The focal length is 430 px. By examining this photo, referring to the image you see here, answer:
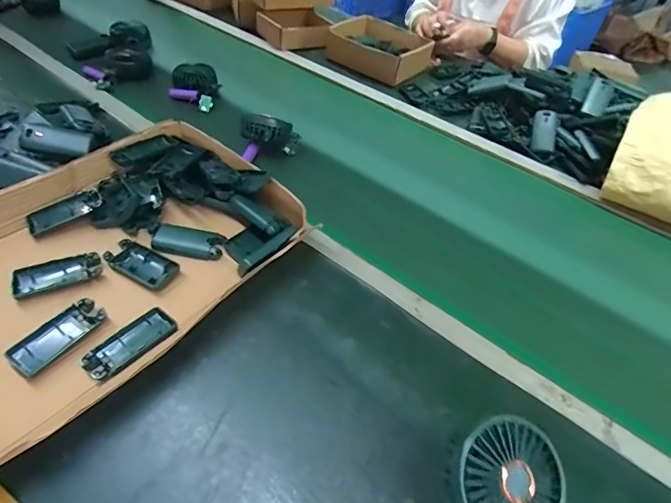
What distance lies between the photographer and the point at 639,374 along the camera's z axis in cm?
78.5

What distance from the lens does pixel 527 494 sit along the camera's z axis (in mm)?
311

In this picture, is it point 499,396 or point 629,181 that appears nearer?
point 499,396

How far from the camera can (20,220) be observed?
0.570 meters

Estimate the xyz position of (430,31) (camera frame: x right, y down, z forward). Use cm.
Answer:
(24.6, -57.3, 111.3)

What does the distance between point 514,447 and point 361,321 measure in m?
0.224

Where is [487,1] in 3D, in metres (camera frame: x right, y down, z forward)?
(0.408, -0.672, 1.151)

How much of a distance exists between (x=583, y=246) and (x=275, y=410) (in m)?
0.700

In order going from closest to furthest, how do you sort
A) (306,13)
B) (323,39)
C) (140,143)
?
(140,143), (323,39), (306,13)

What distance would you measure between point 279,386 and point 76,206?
1.278ft

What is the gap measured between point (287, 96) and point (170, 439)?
0.860 metres

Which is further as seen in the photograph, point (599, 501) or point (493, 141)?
point (493, 141)

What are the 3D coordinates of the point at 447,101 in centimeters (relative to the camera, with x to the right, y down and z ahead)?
(24.7, -33.2, 94.4)

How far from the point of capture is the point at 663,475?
416 mm

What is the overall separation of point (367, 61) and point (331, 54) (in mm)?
93

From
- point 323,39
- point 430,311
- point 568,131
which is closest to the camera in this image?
point 430,311

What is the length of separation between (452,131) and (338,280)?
1.562 ft

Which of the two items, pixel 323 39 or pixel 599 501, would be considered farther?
pixel 323 39

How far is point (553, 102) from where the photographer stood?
848mm

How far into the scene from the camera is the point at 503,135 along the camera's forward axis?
0.843 metres

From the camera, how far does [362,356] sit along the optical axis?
483mm

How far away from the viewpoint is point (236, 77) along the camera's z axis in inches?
42.53

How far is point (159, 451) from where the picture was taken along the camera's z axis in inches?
15.81
